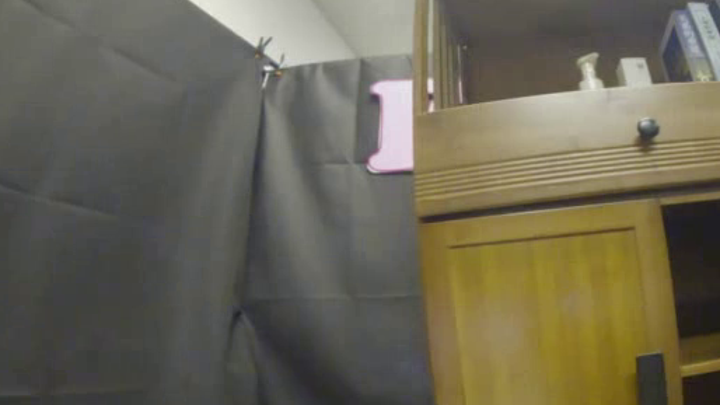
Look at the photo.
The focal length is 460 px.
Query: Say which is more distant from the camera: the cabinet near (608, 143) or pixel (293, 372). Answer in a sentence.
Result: Seen from the camera, of the cabinet near (608, 143) and pixel (293, 372) the further one is pixel (293, 372).
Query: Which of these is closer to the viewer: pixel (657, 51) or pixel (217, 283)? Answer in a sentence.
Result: Of pixel (657, 51) and pixel (217, 283), the camera is closer to pixel (657, 51).
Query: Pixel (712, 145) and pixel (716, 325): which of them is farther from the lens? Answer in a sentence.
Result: Between pixel (716, 325) and pixel (712, 145), the one that lies farther from the camera is pixel (716, 325).
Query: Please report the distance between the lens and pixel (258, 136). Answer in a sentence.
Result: The depth of pixel (258, 136) is 1357mm.
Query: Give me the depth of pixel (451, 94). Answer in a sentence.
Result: The depth of pixel (451, 94) is 832mm.
